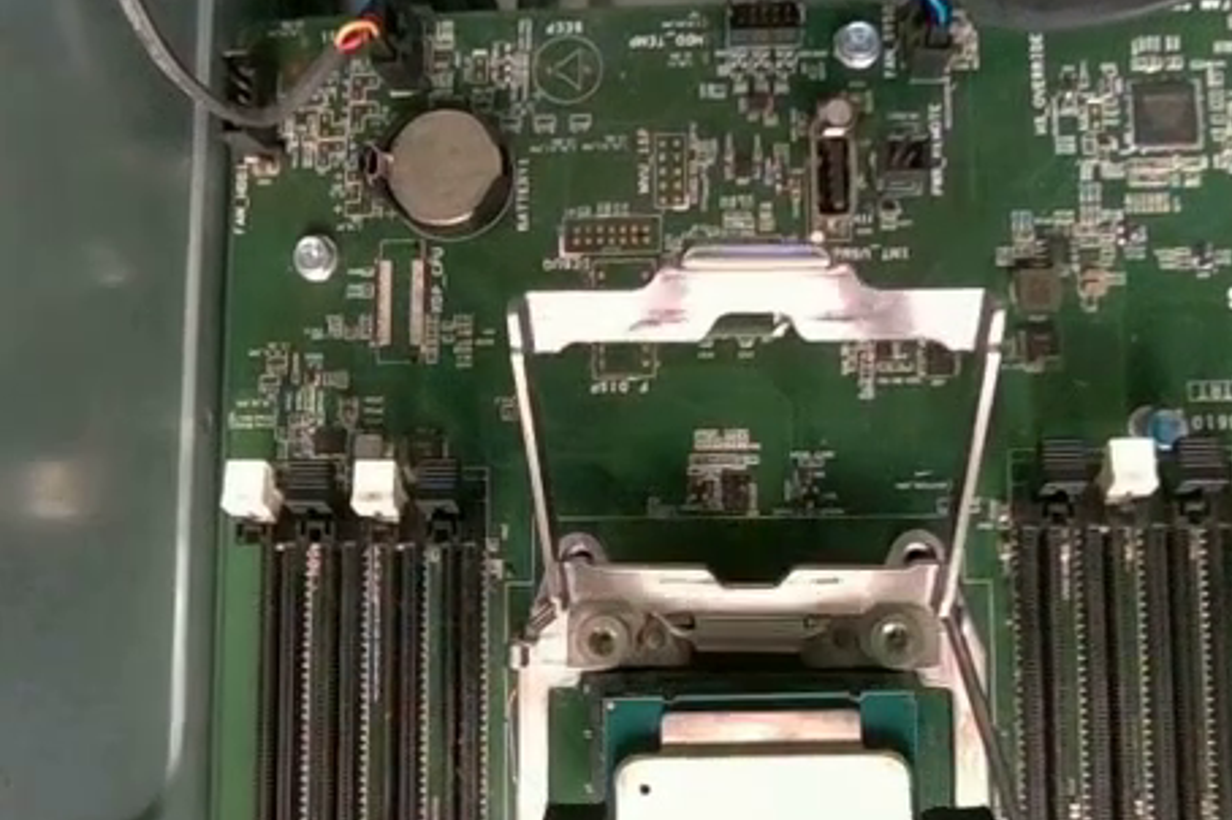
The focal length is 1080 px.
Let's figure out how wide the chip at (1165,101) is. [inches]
0.4 inches
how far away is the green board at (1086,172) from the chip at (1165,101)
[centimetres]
1.8 centimetres
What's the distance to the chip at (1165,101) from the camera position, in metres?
0.181 metres
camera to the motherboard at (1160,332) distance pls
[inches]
7.0 inches
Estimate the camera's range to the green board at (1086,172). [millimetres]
181 millimetres
